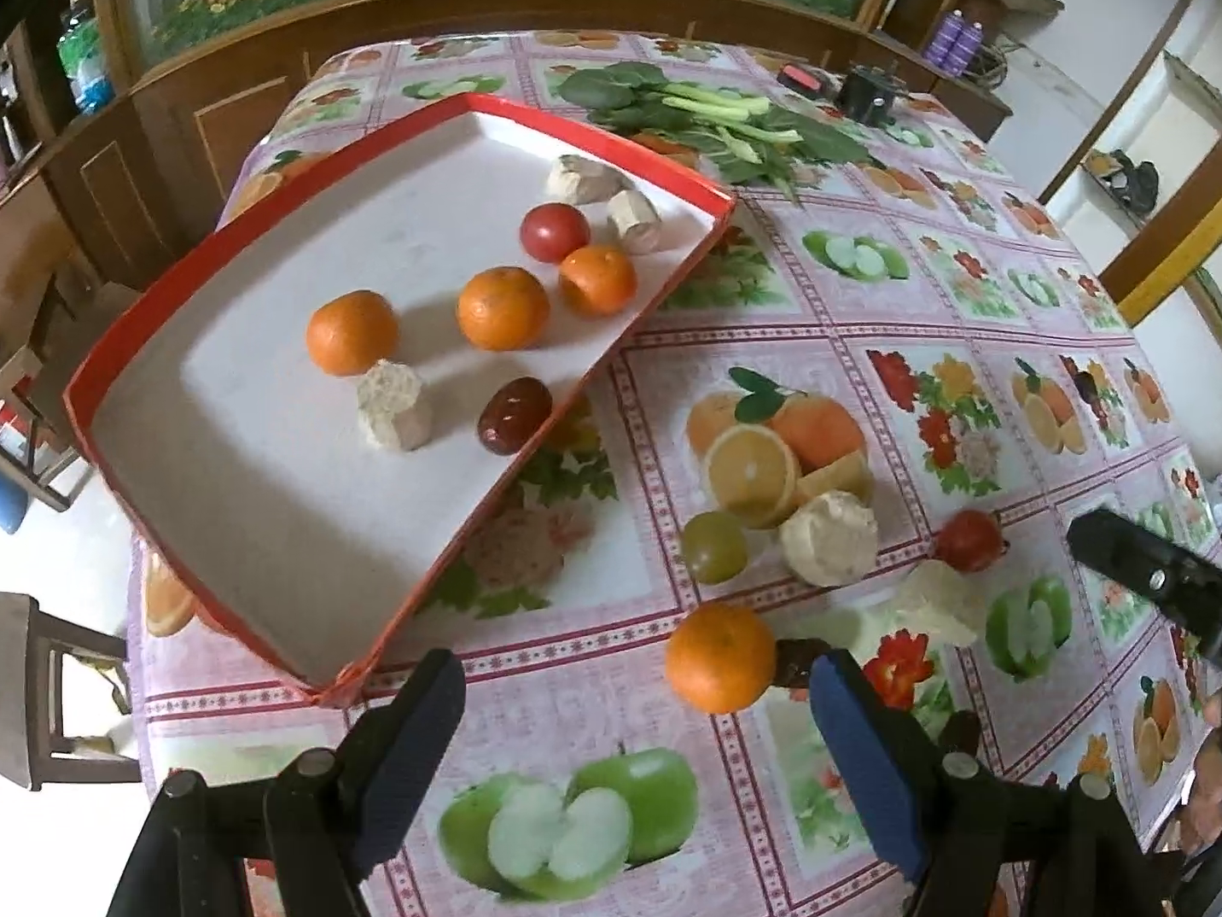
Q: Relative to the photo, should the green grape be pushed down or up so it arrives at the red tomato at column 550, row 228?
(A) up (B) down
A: A
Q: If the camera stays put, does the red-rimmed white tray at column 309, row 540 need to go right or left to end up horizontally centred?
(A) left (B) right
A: B
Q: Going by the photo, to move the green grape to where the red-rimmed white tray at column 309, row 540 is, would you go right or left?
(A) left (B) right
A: A
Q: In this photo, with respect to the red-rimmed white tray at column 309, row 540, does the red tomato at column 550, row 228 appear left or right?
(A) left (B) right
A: B
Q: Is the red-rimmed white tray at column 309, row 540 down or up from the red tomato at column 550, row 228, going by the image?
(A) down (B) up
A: A
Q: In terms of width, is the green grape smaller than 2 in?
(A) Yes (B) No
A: A
